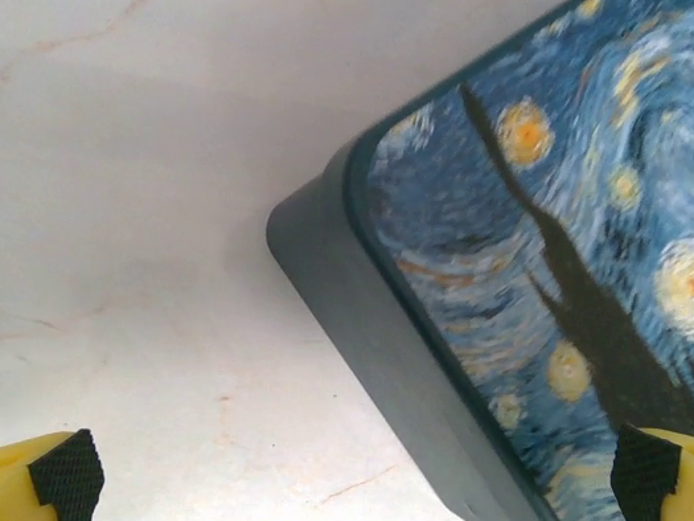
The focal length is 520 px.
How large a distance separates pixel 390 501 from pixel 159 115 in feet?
0.456

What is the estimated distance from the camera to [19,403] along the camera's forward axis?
0.132 meters

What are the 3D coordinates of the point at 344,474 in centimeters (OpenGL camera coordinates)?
(-0.1, -6.7, -16.2)

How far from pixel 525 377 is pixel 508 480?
2.1cm

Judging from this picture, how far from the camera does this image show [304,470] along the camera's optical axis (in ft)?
0.517

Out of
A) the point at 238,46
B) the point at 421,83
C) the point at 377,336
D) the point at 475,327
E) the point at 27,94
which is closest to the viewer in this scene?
the point at 475,327

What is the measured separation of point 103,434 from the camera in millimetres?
138

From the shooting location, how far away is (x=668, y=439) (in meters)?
0.082

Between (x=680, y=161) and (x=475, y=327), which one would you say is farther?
(x=680, y=161)

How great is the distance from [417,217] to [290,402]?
0.088 m

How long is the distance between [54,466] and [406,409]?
81mm

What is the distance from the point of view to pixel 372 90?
173 mm

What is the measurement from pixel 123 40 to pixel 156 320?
0.080 metres

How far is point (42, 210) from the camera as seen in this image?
0.136 metres

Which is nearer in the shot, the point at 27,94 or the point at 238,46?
the point at 27,94

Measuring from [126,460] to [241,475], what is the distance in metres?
0.032

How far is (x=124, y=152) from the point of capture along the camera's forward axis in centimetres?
14.5

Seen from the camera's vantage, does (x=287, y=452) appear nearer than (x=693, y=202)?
No

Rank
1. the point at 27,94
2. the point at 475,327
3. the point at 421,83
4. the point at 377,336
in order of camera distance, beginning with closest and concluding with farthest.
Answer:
the point at 475,327 → the point at 377,336 → the point at 27,94 → the point at 421,83

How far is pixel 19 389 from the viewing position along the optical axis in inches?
5.20

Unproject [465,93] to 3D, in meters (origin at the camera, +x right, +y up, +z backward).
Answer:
(0.022, 0.031, -0.097)

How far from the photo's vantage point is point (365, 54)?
17.3 cm

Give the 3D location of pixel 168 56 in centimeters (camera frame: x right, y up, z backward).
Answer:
(-5.2, 5.9, -15.0)
